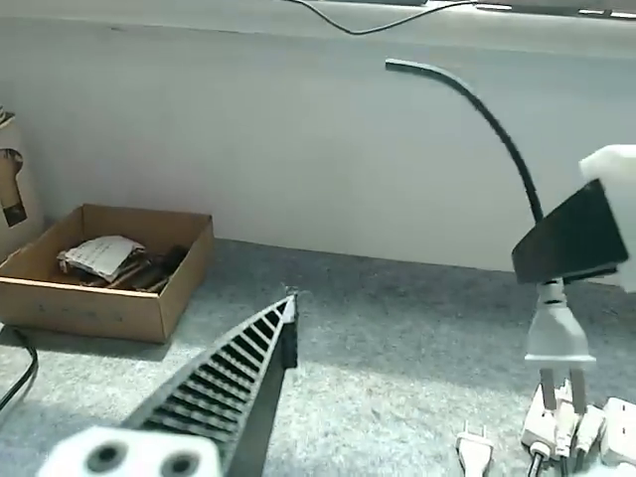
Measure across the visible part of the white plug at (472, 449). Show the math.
Actual size ≈ 2.3 cm
Opposite edges: (457, 449), (492, 449)
Size in the image = 492 - 457 = 35 px
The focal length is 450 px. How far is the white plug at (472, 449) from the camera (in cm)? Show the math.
Distance = focal length * actual size / size in the image = 450 * 2.3 / 35 = 29.6 cm
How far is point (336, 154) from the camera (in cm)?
47.3
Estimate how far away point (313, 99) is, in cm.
44.7
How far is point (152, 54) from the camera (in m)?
0.443
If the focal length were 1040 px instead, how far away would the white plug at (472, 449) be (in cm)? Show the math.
Distance = focal length * actual size / size in the image = 1040 * 2.3 / 35 = 68.3 cm
